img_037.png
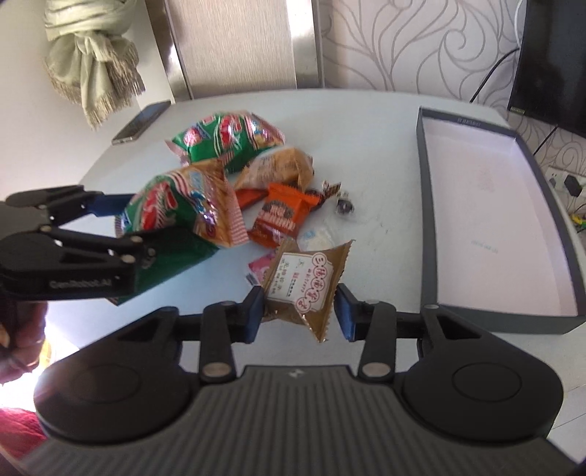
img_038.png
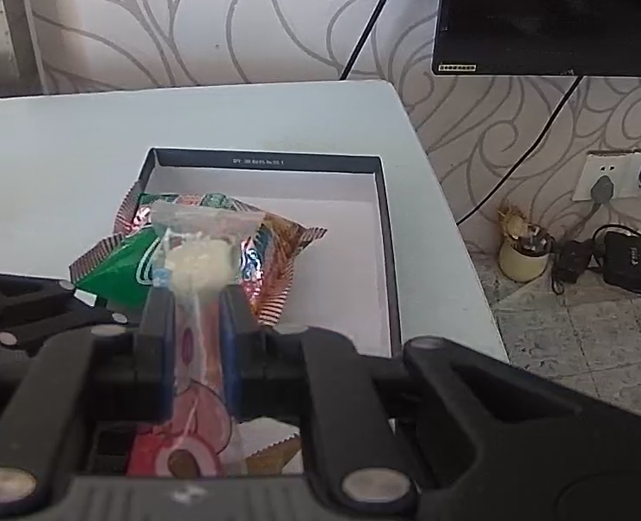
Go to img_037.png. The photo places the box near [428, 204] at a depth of 22.7 cm.
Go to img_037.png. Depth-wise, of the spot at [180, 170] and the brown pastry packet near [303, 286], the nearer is the brown pastry packet near [303, 286].
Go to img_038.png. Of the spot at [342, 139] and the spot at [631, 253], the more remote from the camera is the spot at [631, 253].
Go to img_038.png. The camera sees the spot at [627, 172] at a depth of 89.5 cm.
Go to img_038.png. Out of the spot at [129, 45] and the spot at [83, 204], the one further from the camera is the spot at [129, 45].
